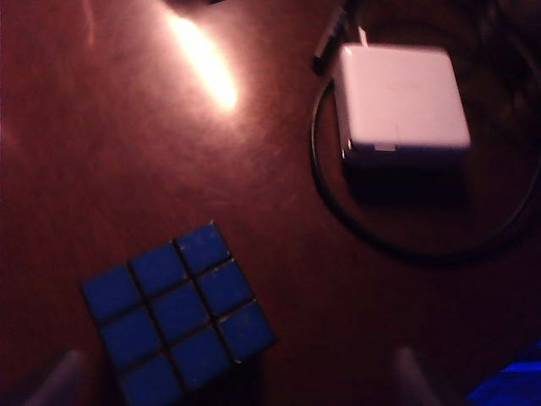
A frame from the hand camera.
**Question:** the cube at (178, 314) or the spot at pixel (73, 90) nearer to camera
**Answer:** the cube at (178, 314)

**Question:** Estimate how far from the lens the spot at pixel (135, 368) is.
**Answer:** 13.8cm

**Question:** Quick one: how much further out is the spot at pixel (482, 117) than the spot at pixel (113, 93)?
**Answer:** 3.9cm

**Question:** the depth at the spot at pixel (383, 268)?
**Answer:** 23.2cm

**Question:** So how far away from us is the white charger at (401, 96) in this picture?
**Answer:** 24.8cm

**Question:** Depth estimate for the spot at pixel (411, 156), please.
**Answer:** 24.5cm

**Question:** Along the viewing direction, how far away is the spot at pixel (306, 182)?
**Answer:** 24.7cm

